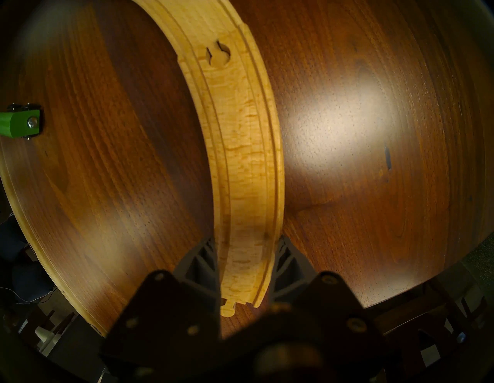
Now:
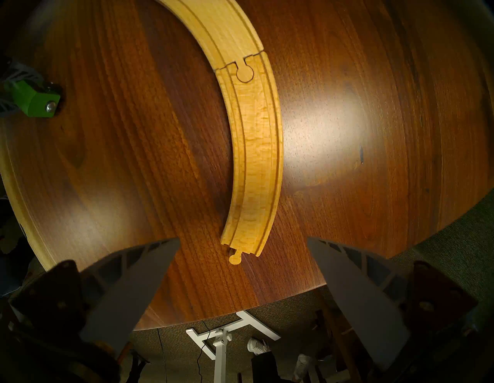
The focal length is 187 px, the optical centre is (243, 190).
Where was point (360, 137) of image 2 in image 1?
[384, 135]
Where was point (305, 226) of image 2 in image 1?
[316, 253]
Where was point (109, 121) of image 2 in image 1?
[83, 143]
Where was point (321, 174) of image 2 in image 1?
[332, 188]
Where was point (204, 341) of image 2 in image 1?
hidden
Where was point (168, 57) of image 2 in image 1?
[129, 63]
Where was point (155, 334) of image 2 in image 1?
hidden
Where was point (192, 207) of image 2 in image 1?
[176, 232]
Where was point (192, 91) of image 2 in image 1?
[158, 99]
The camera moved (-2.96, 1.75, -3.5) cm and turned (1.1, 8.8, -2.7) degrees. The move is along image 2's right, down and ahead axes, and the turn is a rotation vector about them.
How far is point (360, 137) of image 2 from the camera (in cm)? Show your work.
Match in image 1: (384, 135)
Lens distortion: too large to triangulate
Depth by eye ≈ 15.6 cm
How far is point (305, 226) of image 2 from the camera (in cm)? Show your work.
Match in image 1: (316, 253)
Lens distortion: small
Without the rotation = (316, 253) rotated by (-1.1, -8.8, 2.7) degrees = (282, 257)
Disparity in y = 257 − 226 = 31 px
Pixels from centre = 257 − 190 = 67 px
Depth = (focal length × move down − pixels from centre × move ahead) / disparity = (187 × 1.75 − 67 × (-3.5)) / 31 = (327.25 − (-234.5)) / 31 = 561.75 / 31 = 18.1 cm
